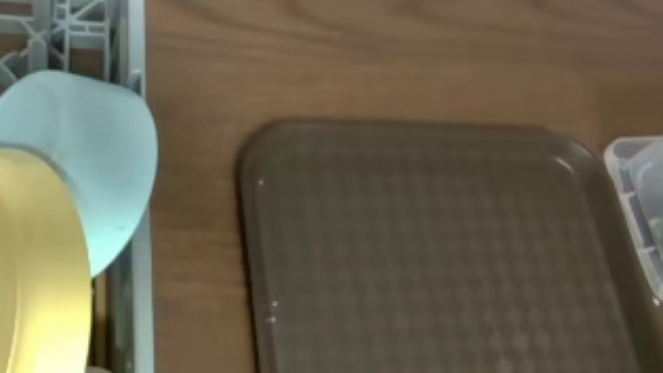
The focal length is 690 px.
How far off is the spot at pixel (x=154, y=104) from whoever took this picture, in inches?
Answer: 18.7 in
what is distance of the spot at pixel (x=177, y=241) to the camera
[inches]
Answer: 17.3 in
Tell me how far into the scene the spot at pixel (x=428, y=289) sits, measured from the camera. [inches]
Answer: 19.3 in
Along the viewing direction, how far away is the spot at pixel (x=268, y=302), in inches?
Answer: 17.4 in
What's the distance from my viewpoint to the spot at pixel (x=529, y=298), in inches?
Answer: 20.4 in
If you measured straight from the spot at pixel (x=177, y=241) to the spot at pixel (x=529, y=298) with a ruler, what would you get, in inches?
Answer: 10.1 in
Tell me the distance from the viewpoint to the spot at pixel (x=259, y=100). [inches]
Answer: 20.0 in
